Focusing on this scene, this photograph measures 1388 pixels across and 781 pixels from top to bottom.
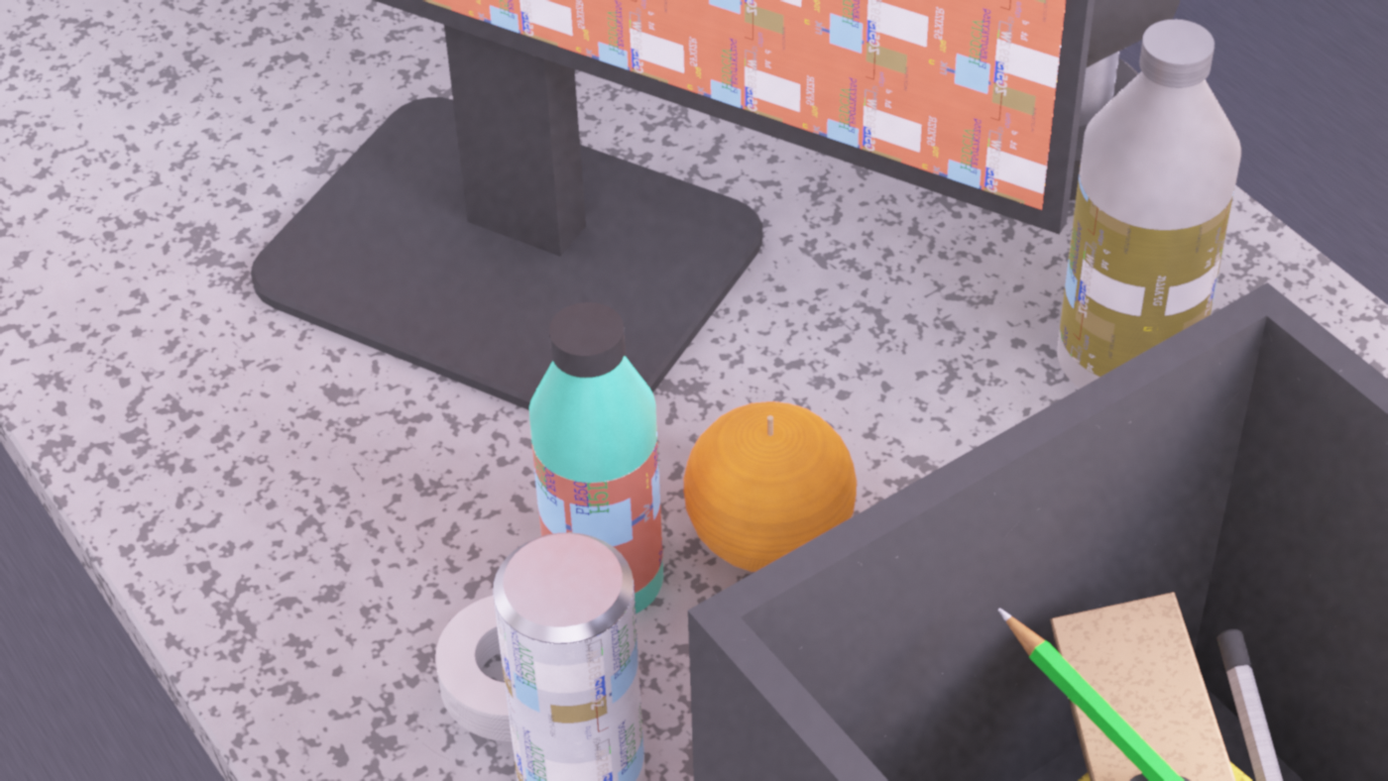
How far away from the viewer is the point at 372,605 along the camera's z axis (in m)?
1.083

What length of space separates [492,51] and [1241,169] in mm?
1429

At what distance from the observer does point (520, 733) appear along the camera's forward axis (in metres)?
0.963

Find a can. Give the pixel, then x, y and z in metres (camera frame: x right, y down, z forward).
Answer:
(570, 660), at (-0.046, 0.101, 0.912)

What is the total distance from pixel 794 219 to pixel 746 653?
49.3cm

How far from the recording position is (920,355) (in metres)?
1.180

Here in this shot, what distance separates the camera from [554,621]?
0.906 metres

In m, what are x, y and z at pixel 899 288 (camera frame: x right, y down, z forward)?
(0.102, -0.050, 1.212)

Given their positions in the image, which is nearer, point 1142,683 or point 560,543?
point 1142,683

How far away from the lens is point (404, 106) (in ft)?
4.262

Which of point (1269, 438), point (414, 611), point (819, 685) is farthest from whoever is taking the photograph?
point (414, 611)

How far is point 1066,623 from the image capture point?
0.903m

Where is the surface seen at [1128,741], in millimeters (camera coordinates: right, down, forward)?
(147, 119, 824)

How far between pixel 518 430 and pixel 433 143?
7.95 inches

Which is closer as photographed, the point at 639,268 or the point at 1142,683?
the point at 1142,683

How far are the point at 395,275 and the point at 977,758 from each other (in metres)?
0.409

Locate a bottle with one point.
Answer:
[1148,208]

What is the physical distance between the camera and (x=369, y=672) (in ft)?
3.470

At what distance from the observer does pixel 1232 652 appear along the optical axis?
2.891 ft
